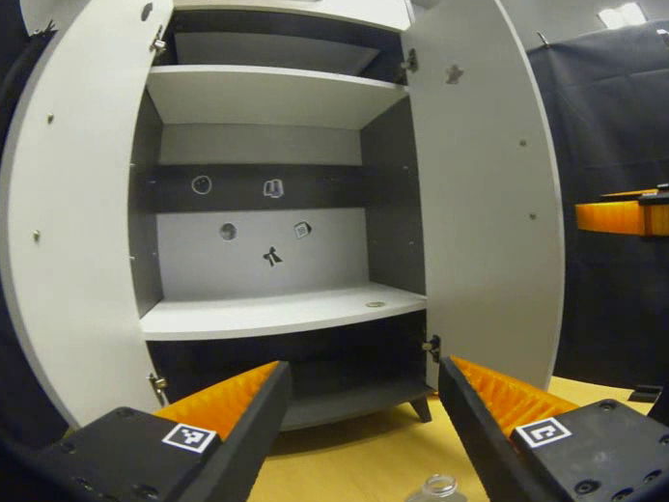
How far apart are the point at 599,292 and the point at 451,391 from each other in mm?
1115

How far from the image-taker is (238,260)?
0.67 meters

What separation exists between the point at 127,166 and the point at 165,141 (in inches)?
11.84

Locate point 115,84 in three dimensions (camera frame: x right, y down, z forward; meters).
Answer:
(-0.272, -0.211, 0.247)

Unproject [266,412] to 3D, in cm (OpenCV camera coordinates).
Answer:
(-3.0, 7.9, 11.3)

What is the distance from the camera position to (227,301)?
1.973 ft

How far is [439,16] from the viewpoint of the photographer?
36.3cm

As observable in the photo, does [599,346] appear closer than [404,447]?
No

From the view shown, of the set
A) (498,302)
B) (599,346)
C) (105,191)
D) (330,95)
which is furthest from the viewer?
(599,346)

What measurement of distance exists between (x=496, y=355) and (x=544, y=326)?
104mm

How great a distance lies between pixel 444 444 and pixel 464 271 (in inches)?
16.46

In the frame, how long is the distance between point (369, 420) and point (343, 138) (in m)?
0.78

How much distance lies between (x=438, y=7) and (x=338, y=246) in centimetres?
63.6

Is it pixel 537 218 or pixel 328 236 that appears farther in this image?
pixel 328 236

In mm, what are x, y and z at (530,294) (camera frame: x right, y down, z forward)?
(236, 68, 320)

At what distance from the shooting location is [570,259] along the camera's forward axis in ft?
2.96

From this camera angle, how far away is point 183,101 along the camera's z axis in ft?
1.61

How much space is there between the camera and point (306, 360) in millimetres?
712

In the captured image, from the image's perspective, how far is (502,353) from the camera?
367 millimetres

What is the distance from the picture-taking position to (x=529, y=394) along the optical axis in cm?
9.3

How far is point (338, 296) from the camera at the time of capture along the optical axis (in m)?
0.63

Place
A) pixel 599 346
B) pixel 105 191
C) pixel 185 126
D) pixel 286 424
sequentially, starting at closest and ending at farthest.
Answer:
pixel 105 191, pixel 286 424, pixel 185 126, pixel 599 346
